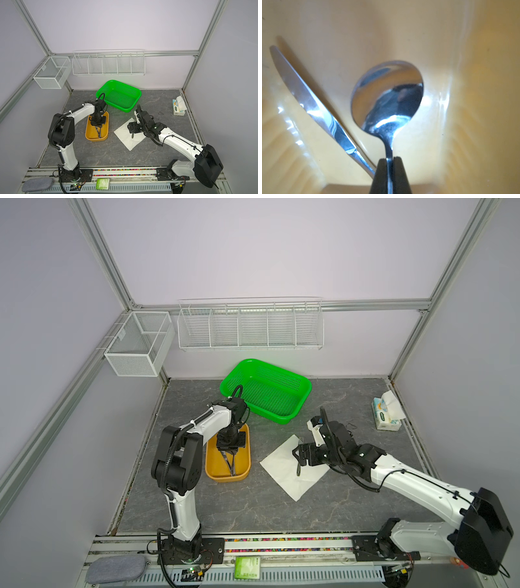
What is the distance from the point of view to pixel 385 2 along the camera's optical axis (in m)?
0.069

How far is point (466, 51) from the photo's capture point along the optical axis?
80 millimetres

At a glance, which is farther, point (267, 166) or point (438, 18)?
point (267, 166)

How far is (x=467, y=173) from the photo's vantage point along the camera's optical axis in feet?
0.324

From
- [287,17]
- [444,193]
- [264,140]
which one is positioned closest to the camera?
[287,17]

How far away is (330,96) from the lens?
9.7cm

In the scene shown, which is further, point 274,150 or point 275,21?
point 274,150

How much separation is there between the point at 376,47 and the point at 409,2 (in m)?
0.029

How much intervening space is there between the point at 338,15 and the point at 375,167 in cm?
13.0

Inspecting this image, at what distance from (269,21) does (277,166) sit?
0.101 meters

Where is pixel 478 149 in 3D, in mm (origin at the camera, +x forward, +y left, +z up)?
(85, -54, -30)

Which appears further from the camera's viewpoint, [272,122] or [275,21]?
[272,122]

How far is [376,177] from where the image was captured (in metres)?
0.076

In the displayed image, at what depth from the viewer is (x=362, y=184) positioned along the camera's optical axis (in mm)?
156

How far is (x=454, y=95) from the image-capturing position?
95 millimetres

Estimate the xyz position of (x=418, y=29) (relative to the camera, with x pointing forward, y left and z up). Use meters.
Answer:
(0.076, -0.016, 0.037)

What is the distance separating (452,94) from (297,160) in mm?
146

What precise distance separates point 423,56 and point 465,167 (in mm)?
82

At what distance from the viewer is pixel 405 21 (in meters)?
0.074

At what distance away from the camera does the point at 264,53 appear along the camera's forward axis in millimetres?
81

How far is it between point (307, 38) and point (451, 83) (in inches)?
3.83

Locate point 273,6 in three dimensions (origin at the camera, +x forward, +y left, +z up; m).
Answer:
(0.069, 0.066, 0.048)

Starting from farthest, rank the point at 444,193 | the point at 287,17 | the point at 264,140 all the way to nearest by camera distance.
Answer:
the point at 444,193 > the point at 264,140 > the point at 287,17
